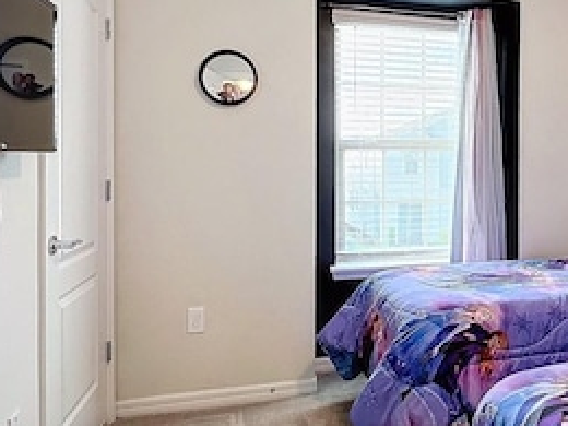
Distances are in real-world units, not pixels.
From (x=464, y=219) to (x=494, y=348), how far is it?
1.44m

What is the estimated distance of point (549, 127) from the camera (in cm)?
343

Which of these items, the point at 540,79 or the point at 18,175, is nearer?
the point at 18,175

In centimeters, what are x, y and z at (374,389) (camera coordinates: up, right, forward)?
(-69, 37, 237)

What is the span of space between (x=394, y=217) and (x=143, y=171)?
1.46 meters

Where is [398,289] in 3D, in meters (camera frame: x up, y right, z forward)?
(-0.34, 0.53, 2.68)

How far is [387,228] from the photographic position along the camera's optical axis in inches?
147

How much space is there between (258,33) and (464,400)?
6.95 feet

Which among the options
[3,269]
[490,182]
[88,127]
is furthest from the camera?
[490,182]

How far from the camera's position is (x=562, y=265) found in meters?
2.94

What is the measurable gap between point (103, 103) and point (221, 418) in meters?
1.61

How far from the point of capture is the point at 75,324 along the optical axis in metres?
2.75

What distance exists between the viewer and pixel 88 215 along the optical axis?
291 cm

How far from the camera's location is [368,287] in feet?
9.80

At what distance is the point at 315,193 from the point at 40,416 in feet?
5.26

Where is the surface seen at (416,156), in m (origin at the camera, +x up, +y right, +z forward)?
(0.36, 0.85, 3.70)

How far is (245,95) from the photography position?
3253 millimetres

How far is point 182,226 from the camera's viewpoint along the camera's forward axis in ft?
10.8

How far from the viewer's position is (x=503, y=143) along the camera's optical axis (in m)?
3.51

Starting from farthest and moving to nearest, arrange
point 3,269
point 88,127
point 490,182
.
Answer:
point 490,182
point 88,127
point 3,269

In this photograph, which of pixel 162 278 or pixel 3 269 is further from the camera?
pixel 162 278

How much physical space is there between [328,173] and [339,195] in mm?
180

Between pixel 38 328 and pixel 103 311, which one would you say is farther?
pixel 103 311
